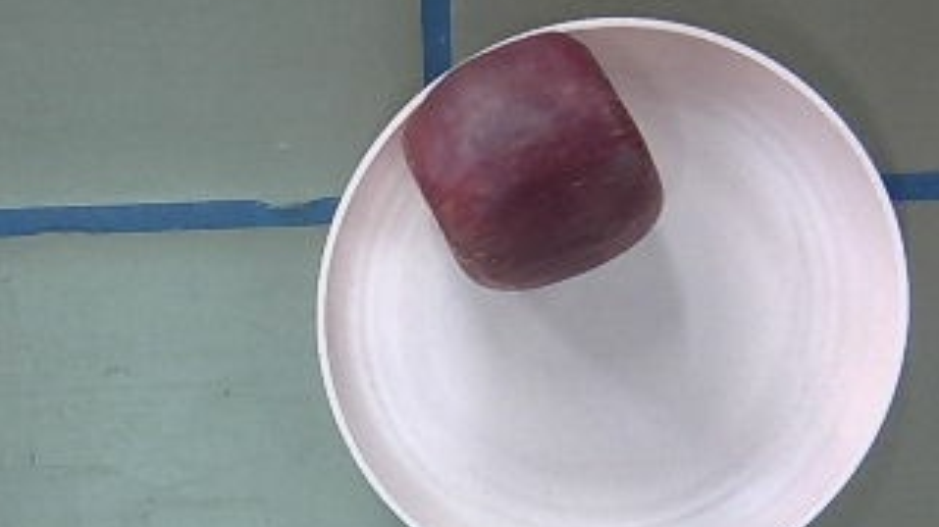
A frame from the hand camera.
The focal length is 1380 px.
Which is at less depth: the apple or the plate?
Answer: the apple
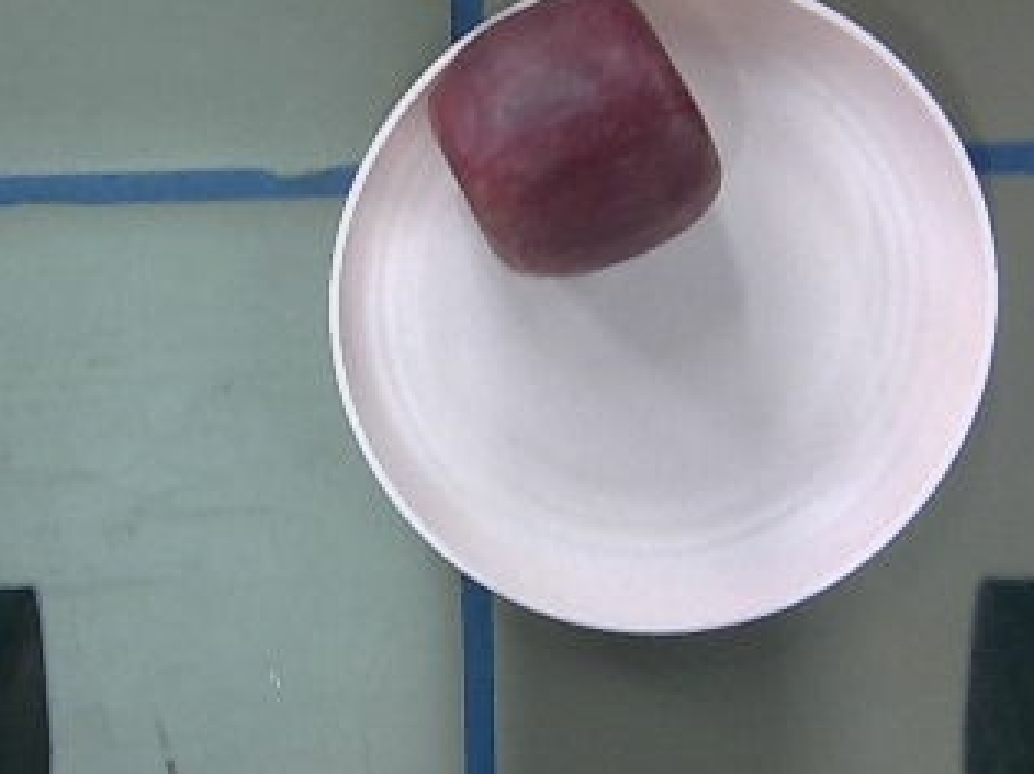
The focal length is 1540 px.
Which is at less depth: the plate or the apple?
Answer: the apple
